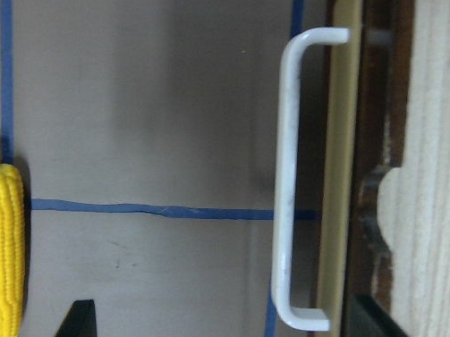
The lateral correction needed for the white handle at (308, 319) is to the right.
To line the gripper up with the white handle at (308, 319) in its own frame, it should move 0.056 m right and 0.043 m down.
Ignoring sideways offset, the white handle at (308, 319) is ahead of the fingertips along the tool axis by 0.071 m.
